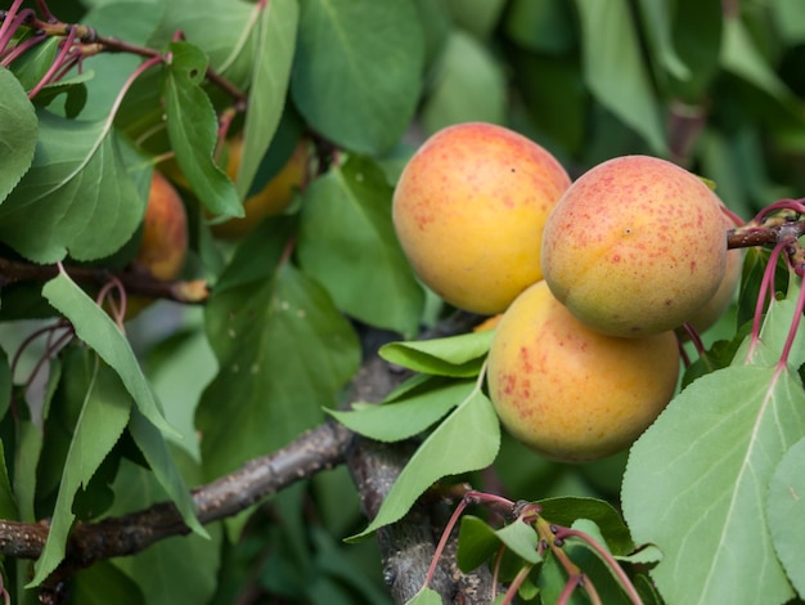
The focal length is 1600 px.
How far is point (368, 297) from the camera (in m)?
0.510
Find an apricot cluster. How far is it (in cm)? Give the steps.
Pixel: (566, 278)
Endpoints: (432, 137), (674, 389)
Apparent span = √((674 − 432)² + (389 − 137)²) = 349 px
Real span ≈ 8.6 cm
Depth = focal length × real span ÷ apparent span = 1600 × 8.6 ÷ 349 = 39.4 cm
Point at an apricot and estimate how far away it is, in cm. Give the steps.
Pixel: (575, 380)
Endpoints: (489, 353), (664, 407)
Apparent span = √((664 − 489)² + (407 − 353)²) = 183 px
Real span ≈ 4.5 cm
Depth = focal length × real span ÷ apparent span = 1600 × 4.5 ÷ 183 = 39.3 cm
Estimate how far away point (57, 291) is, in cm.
40.1
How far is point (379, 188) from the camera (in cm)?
51.1
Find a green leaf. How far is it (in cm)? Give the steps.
Pixel: (85, 455)
Endpoints: (36, 583), (113, 372)
Apparent span = √((113 − 36)² + (583 − 372)²) = 225 px
Real span ≈ 5.6 cm
Depth = focal length × real span ÷ apparent span = 1600 × 5.6 ÷ 225 = 39.8 cm
